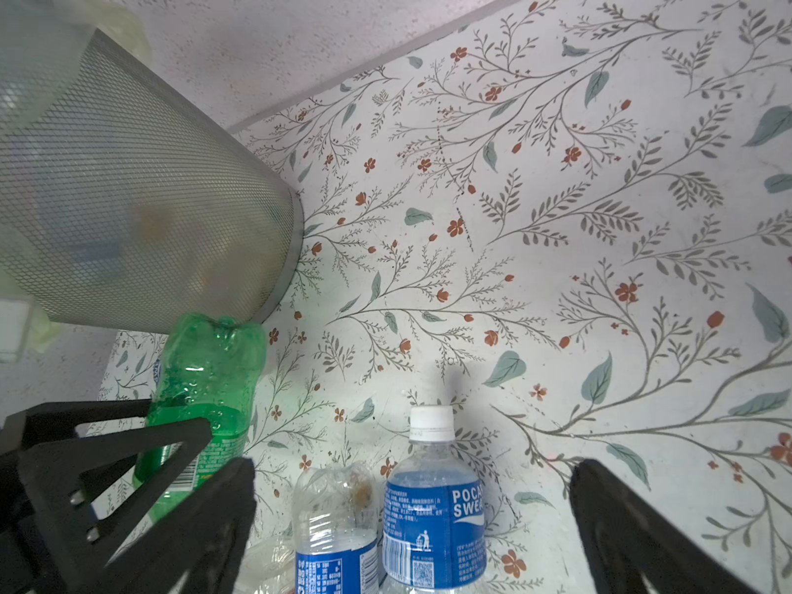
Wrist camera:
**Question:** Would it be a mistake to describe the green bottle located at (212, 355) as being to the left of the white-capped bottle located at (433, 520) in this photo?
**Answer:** no

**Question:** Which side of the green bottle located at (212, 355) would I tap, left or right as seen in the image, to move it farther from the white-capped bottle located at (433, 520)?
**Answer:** right

